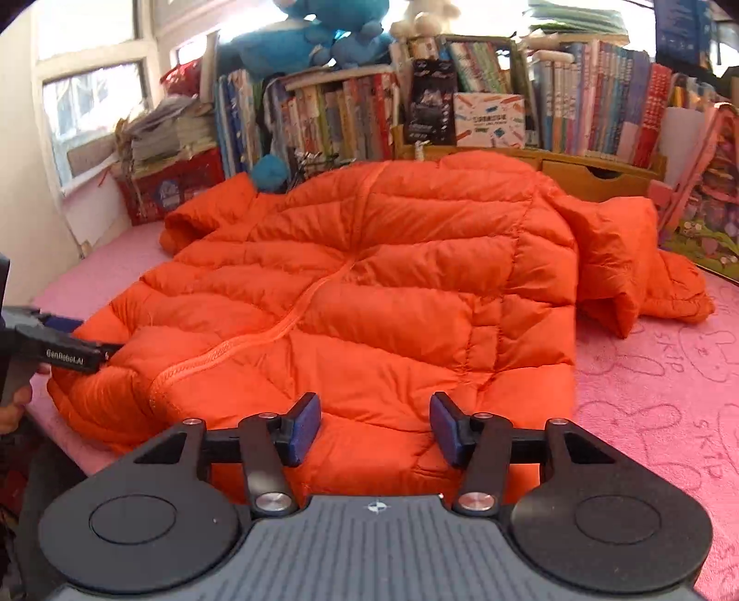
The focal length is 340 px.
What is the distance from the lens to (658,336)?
23.8 cm

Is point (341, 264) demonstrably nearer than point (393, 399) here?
No

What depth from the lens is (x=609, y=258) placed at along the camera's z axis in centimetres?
21.4

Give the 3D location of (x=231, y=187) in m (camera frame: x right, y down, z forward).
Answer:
(-0.221, -0.203, 0.462)

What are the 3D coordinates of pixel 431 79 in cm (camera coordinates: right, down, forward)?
(9.5, -42.6, 49.2)

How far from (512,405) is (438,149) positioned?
0.500 metres

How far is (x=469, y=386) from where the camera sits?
0.189m

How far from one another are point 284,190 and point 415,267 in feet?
1.664

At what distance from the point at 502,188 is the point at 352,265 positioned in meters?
0.157

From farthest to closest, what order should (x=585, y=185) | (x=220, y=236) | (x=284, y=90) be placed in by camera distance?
(x=284, y=90) > (x=585, y=185) > (x=220, y=236)

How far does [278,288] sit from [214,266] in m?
0.126

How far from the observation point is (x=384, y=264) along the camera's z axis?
0.266m

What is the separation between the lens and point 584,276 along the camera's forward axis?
229 millimetres

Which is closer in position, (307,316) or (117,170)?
(307,316)

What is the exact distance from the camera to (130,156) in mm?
614

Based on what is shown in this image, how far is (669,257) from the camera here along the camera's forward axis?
284mm

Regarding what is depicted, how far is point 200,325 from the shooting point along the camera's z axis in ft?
0.799

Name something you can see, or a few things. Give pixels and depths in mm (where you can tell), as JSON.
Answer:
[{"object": "pink triangular toy house", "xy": [706, 203]}, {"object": "jacket", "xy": [393, 296], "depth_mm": 239}]
